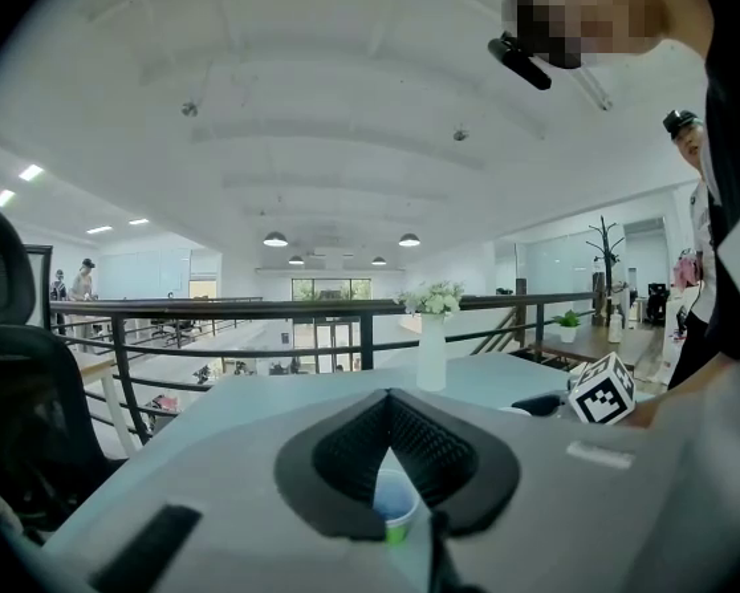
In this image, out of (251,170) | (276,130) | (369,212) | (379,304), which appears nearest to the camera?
(379,304)

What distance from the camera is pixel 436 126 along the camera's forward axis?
2452 millimetres

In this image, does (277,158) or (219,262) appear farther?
(219,262)

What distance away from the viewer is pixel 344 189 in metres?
4.18

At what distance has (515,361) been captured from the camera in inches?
28.24

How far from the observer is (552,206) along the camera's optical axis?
85.39 inches

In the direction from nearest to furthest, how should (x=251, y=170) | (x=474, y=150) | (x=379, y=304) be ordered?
1. (x=379, y=304)
2. (x=474, y=150)
3. (x=251, y=170)

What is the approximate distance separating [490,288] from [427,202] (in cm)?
270.5

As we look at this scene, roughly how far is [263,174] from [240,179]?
0.57m

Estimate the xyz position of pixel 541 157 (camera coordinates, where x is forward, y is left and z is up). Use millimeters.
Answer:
(2099, -2729, 2246)

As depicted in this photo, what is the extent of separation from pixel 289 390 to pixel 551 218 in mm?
3753

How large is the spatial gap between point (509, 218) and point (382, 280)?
15.321 feet

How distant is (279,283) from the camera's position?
6.89 meters

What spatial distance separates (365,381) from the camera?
66.3 cm

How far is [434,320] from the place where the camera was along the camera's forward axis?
55.9 centimetres

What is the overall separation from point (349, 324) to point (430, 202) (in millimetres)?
5591

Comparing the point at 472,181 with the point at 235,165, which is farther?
the point at 472,181

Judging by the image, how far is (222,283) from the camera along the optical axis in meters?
4.63

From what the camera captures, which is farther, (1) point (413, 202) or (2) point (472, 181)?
(1) point (413, 202)

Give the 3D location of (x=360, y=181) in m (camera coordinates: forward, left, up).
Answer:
(4.050, 0.250, 2.574)

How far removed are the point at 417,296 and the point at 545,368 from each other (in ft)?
2.03

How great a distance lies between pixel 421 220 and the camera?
19.091 ft

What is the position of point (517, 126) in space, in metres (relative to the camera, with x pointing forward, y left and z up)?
(1.974, -2.236, 2.627)
